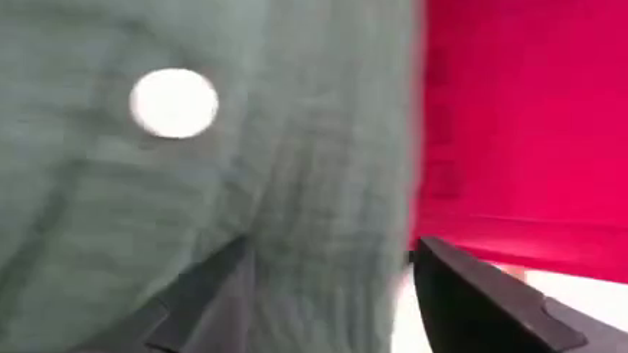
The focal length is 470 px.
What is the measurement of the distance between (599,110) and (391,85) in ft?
0.46

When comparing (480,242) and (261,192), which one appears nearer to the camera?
(261,192)

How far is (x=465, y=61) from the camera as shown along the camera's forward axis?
0.26 metres

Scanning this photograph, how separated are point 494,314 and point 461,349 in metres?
0.02

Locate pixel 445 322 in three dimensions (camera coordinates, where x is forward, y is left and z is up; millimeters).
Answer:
(93, -26, -29)

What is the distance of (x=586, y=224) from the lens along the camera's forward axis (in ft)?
0.78

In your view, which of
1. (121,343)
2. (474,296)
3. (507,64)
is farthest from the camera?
(507,64)

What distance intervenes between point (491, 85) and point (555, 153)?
0.157 feet

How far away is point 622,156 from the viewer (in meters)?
0.22

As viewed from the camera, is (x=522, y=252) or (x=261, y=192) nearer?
(x=261, y=192)

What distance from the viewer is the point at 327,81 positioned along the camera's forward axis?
0.13 m

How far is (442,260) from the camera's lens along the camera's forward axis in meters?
0.10

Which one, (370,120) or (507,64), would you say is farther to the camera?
(507,64)

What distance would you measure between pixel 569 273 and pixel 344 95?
0.20 metres

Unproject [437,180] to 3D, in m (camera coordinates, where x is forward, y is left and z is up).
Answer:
(0.296, -0.077, -0.003)

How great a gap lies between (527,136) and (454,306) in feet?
0.60

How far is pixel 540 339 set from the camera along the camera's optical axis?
0.06 meters

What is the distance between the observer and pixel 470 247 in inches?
11.83

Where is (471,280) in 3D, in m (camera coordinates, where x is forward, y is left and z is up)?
(0.083, -0.028, -0.018)

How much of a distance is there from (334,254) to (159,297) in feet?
0.16

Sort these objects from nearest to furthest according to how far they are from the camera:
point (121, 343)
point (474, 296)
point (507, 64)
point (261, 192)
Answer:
point (121, 343) → point (474, 296) → point (261, 192) → point (507, 64)

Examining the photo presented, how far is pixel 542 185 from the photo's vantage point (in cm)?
24.8

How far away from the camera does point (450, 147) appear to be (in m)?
0.28
